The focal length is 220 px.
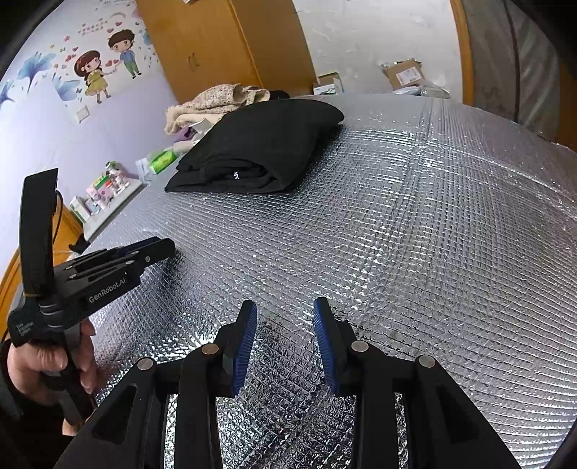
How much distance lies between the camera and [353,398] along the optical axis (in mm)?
88

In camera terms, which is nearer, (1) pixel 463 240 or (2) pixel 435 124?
(1) pixel 463 240

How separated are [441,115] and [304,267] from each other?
367 mm

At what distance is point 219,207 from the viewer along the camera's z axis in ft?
0.76

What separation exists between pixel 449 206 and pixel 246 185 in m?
0.20

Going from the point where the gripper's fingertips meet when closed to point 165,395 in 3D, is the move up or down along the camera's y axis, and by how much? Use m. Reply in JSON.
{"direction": "down", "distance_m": 0.019}

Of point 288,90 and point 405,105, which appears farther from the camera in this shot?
point 288,90

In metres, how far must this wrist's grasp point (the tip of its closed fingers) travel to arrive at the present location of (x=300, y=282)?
0.02

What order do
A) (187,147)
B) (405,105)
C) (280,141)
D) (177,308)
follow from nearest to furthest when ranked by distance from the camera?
1. (177,308)
2. (280,141)
3. (405,105)
4. (187,147)

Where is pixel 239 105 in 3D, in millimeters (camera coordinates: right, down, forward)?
(-190, -568, 745)

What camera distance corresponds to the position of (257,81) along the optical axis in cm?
86.4

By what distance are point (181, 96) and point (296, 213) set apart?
1.62 m

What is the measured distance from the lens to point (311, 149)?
22.3 centimetres

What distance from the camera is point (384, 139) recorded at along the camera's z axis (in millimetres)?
234

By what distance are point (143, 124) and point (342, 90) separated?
135.3 centimetres

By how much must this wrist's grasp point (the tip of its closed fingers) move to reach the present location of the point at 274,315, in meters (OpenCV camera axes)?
(-0.009, 0.005, 0.003)

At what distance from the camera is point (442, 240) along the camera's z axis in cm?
12.8

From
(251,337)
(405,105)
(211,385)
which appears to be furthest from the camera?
(405,105)

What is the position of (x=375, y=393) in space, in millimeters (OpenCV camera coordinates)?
(27, 44, 53)

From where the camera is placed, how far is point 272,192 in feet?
0.72

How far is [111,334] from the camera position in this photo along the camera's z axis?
0.16m

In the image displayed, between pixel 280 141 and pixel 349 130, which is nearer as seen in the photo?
pixel 280 141

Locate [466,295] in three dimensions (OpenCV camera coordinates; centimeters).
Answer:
(10.6, 2.8, 9.8)

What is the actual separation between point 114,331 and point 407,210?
0.28 m

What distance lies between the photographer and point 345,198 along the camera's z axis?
0.18 m

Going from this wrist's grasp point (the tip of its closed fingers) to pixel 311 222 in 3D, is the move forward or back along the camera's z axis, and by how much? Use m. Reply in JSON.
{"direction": "forward", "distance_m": 0.047}

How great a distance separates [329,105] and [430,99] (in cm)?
30.9
